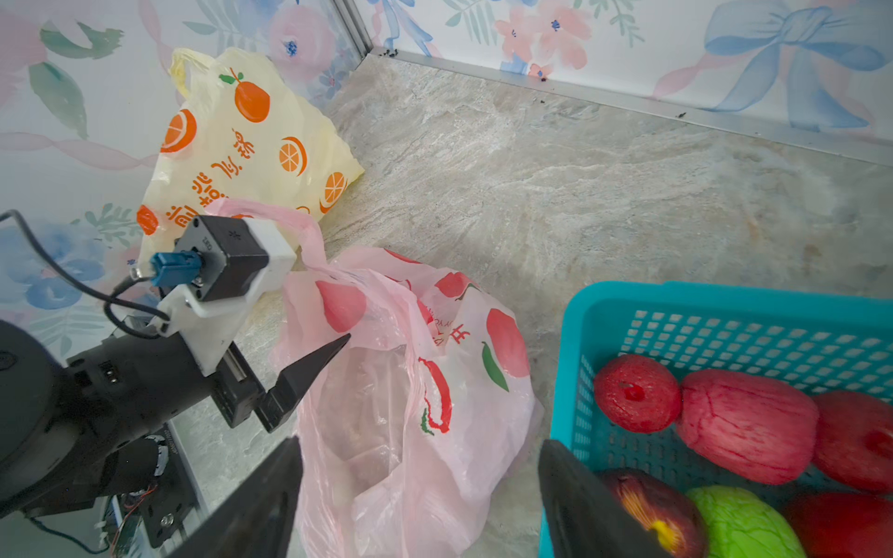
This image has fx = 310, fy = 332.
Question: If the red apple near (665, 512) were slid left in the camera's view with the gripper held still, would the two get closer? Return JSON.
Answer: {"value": "yes"}

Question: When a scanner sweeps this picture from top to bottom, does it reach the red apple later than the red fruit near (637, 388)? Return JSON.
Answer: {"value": "yes"}

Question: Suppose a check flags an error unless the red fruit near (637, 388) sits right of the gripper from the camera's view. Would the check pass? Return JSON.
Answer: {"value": "yes"}

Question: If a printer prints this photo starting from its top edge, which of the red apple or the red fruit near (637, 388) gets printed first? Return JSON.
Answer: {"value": "the red fruit"}

